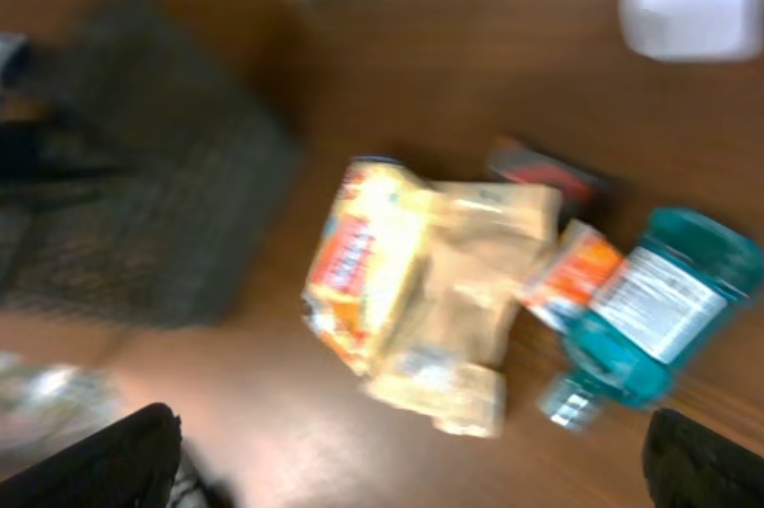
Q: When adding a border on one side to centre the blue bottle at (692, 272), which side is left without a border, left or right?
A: left
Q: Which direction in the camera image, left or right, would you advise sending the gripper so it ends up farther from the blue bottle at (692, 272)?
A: left
